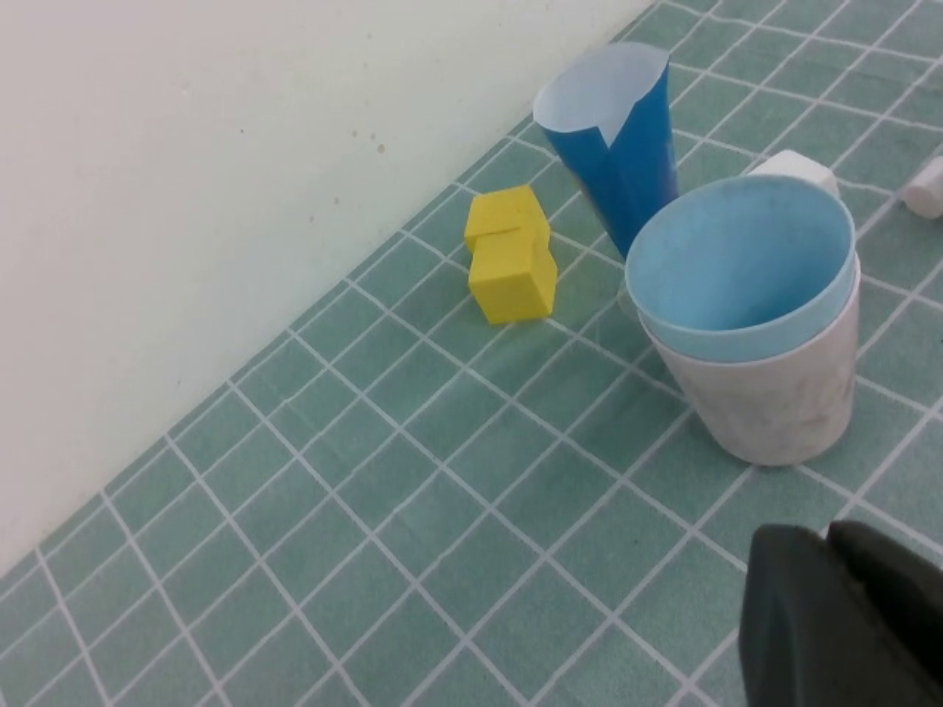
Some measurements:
Q: With the wrist camera held in place, toward which side should the light blue cup at (741,268) be moved to centre it horizontally in the image?
A. left B. right
A: A
Q: Check this for me: is the light blue cup at (741,268) narrower than 14 centimeters?
A. Yes B. No
A: A
Q: On the screen, to get to the dark blue cup at (600,114), which vertical direction does the light blue cup at (741,268) need to take?
A. up B. down
A: A
